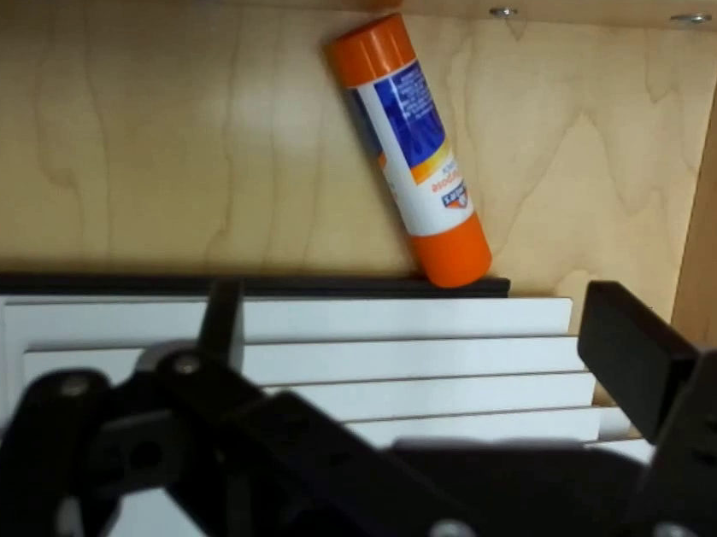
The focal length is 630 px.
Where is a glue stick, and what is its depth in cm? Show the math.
Position in the image: (373, 55)
Opposite edges: (361, 27), (462, 284)
Span in the image = √((462 − 361)² + (284 − 27)²) = 276 px
True span ≈ 10.4 cm
Depth = focal length × true span ÷ span in the image = 630 × 10.4 ÷ 276 = 23.7 cm
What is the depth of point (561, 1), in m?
0.182
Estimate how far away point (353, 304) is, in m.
0.250
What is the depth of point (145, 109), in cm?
22.4
